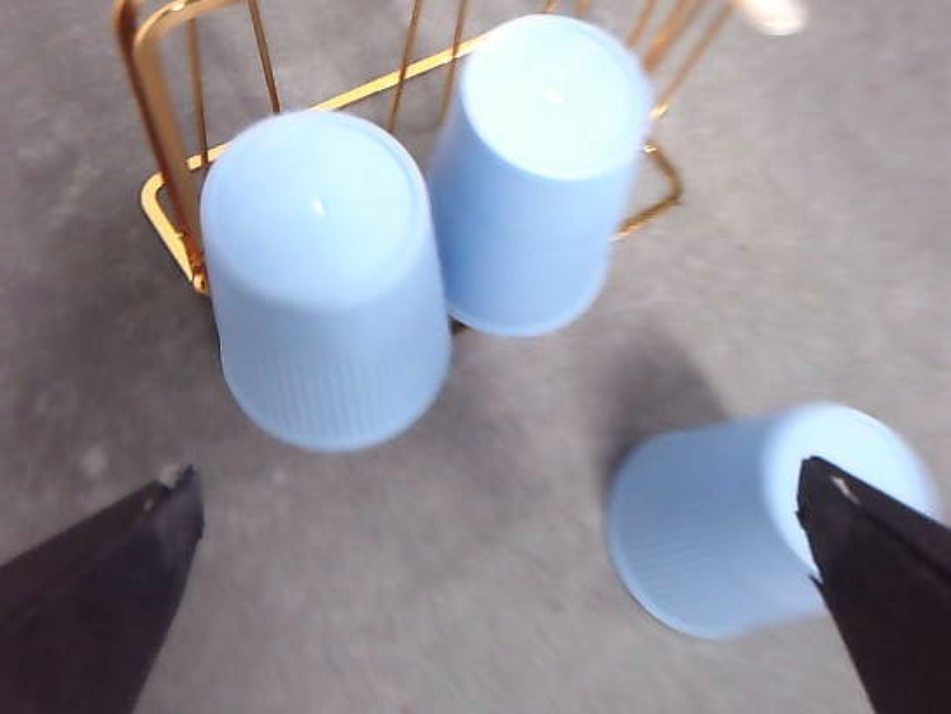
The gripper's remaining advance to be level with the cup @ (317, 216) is 0.09 metres.
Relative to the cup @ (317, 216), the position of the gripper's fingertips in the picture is lower.
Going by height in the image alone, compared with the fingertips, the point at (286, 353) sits higher.
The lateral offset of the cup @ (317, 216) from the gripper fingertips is 0.05 metres left.
